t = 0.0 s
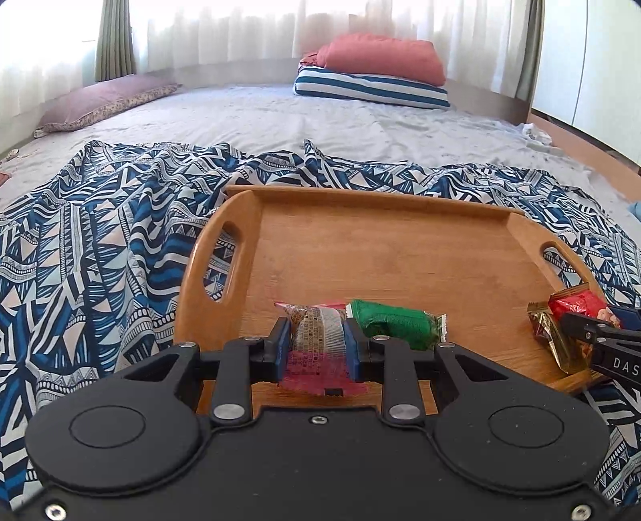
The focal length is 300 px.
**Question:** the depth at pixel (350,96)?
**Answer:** Around 1029 mm

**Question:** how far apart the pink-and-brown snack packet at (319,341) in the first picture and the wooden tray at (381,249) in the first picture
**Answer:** Around 151 mm

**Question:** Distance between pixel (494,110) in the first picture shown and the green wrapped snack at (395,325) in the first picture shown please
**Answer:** Around 1742 mm

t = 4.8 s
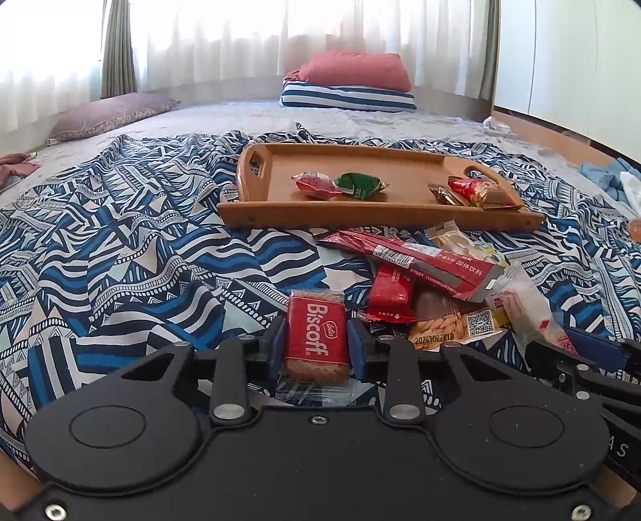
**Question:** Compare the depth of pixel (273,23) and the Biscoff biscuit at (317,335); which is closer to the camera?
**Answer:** The Biscoff biscuit at (317,335)

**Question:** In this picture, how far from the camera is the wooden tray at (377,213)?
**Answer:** Around 275 mm

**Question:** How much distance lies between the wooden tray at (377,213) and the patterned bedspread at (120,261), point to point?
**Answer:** Around 232 mm

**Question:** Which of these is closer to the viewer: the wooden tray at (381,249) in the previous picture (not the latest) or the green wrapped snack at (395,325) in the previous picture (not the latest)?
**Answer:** The green wrapped snack

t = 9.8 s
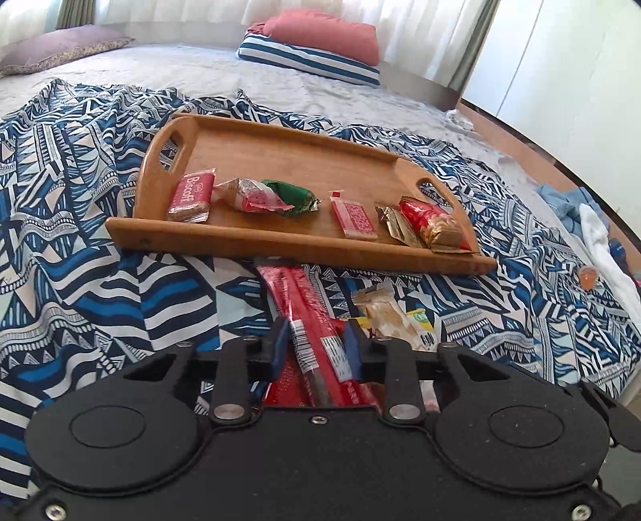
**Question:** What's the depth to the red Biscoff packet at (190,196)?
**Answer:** Around 224 mm

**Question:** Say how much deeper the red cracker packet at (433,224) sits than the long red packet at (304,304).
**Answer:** Around 123 mm

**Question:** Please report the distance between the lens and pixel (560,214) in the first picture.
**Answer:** Around 361 mm

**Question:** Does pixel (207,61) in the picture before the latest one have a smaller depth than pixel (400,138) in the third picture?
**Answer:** No

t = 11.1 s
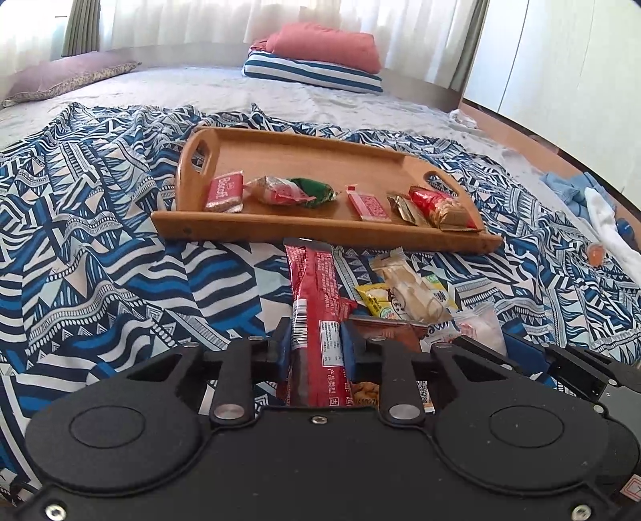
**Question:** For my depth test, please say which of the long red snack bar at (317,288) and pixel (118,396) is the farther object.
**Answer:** The long red snack bar at (317,288)

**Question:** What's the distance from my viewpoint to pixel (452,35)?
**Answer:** Around 1342 mm

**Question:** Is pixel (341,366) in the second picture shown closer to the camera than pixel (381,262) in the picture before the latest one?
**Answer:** Yes

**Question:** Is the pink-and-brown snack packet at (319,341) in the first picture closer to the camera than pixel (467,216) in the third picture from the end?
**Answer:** Yes

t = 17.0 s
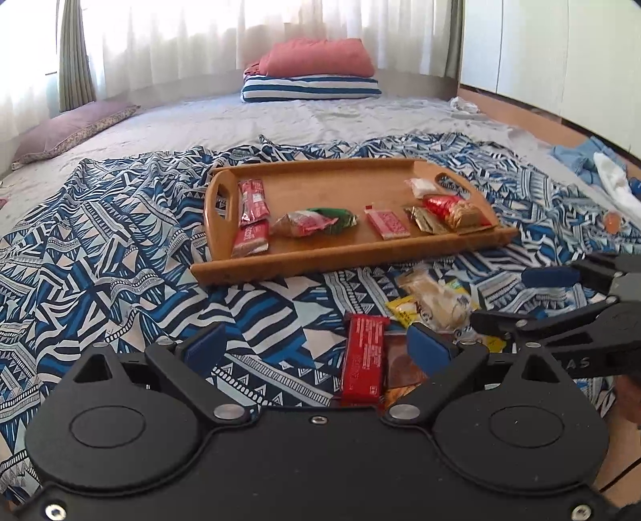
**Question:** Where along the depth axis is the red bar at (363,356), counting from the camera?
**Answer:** Around 195 mm

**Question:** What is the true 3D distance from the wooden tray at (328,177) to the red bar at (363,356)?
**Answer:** Around 326 mm

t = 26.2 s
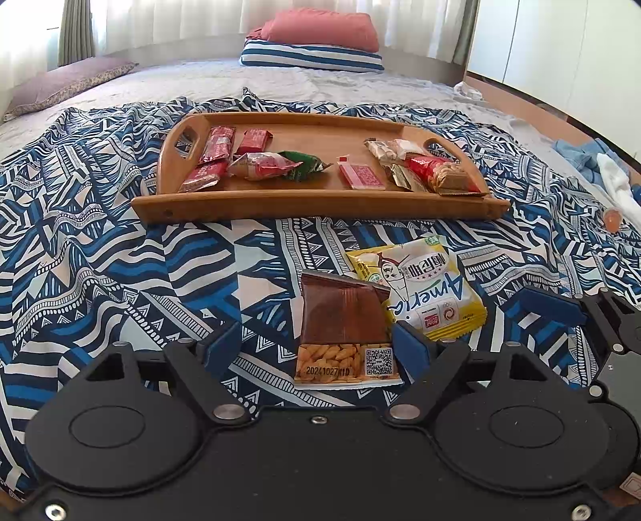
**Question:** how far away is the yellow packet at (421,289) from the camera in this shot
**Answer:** Around 181 mm

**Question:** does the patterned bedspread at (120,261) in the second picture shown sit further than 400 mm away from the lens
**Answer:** No

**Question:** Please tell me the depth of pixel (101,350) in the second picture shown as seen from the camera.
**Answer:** Around 133 mm

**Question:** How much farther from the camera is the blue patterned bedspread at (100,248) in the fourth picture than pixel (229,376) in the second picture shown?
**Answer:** 125 mm

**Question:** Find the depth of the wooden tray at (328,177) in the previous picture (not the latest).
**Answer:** Around 460 mm

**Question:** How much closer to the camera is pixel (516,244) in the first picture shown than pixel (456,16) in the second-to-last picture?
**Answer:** 964 mm

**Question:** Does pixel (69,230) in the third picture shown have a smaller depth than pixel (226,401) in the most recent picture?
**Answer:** No

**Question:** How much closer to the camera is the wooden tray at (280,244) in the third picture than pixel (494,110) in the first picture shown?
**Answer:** 1129 mm

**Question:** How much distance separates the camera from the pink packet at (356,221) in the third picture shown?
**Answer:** Around 285 mm

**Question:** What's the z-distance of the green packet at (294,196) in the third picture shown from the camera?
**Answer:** Around 258 mm

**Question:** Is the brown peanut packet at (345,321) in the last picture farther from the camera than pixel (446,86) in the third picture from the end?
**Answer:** No

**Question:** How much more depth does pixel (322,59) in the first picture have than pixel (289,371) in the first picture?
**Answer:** Around 904 mm

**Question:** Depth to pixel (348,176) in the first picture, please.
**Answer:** Around 399 mm

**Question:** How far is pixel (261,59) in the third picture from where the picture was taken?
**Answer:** Around 1029 mm

